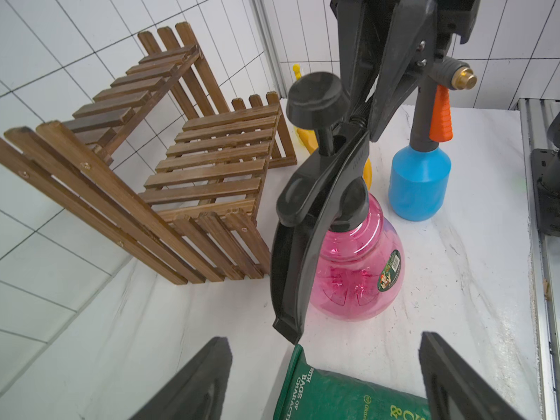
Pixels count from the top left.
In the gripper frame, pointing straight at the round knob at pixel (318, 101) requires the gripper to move up.
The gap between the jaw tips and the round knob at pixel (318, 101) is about 10cm.
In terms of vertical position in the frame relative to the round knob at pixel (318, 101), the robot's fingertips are further down.
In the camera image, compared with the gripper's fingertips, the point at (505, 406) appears lower.
